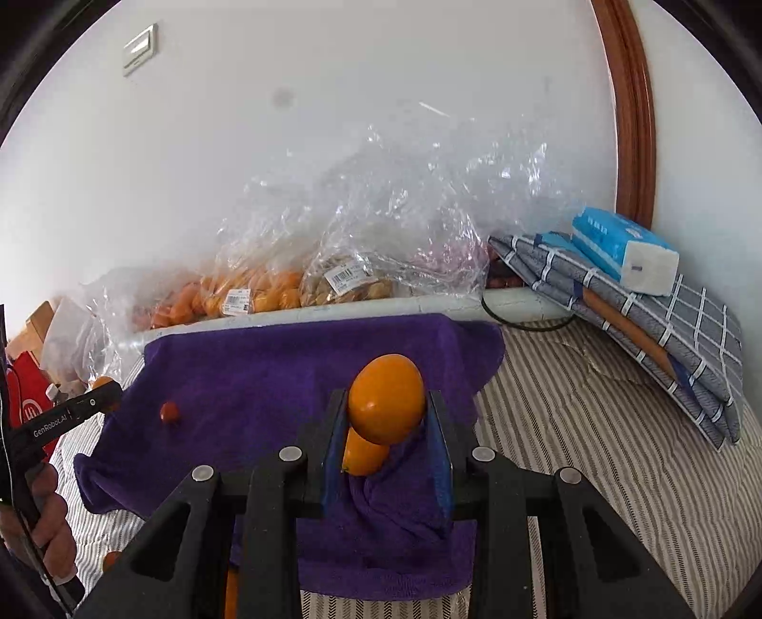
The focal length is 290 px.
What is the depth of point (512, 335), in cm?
26.9
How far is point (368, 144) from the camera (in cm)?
31.1
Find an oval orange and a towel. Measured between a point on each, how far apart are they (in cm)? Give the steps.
Oval orange: pixel (387, 394), depth ≈ 11.0 cm
Towel: pixel (244, 390), depth ≈ 25.0 cm
Difference in the image plane ≈ 13.9 cm
Depth difference = 25.0 - 11.0 = 14.0 cm
Straight-line distance = sqrt(difference in the image plane^2 + depth difference^2) = sqrt(13.9^2 + 14.0^2) = 19.7 cm
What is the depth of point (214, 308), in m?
0.370
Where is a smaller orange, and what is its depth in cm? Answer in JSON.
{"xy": [363, 458], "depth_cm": 16.3}
